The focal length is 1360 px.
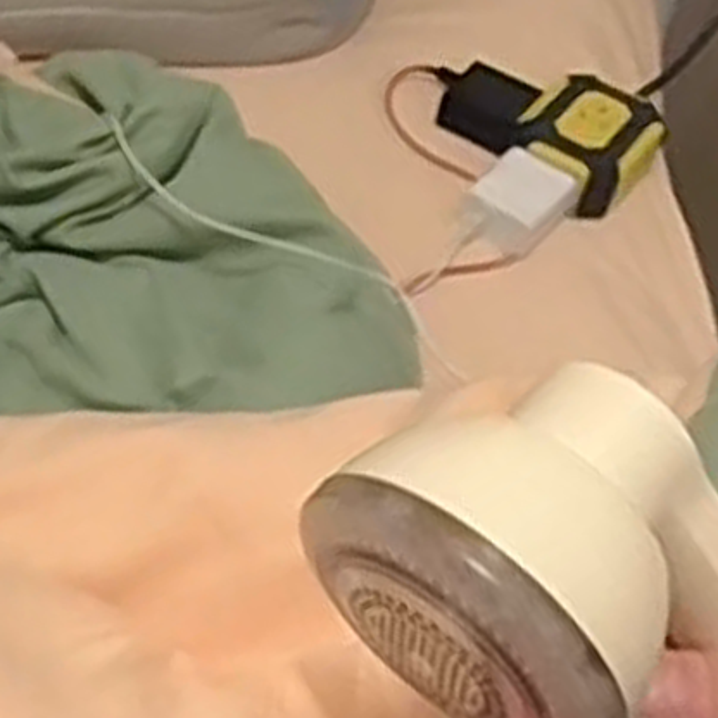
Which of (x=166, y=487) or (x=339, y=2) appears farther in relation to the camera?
(x=339, y=2)

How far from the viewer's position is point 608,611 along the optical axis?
29.0 cm

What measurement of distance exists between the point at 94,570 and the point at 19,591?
0.229 feet

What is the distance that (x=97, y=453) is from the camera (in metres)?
0.590

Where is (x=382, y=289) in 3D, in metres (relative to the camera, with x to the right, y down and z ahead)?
(0.013, -0.039, 0.763)

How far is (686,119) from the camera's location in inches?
57.41

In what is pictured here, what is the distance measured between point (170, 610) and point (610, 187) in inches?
19.46

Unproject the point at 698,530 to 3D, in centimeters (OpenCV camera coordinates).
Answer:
(7.6, 3.9, 31.1)

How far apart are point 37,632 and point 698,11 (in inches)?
51.56

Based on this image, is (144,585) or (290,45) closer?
(144,585)

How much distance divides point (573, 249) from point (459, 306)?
0.114 metres

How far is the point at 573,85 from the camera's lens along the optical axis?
0.969 meters

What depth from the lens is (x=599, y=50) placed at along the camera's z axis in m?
1.076

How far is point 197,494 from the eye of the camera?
58.0 centimetres

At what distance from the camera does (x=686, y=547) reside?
0.310 m

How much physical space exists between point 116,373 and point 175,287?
6.7 cm

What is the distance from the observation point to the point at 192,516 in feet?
1.886

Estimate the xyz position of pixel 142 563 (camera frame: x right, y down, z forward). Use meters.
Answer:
(-0.090, 0.085, 0.560)

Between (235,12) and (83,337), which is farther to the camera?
(235,12)

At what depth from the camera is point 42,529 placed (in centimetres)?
55.8

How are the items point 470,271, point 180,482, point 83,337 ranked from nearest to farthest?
1. point 180,482
2. point 83,337
3. point 470,271

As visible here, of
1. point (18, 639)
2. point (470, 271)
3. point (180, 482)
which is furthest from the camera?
point (470, 271)

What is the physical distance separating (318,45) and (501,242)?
23.3 centimetres
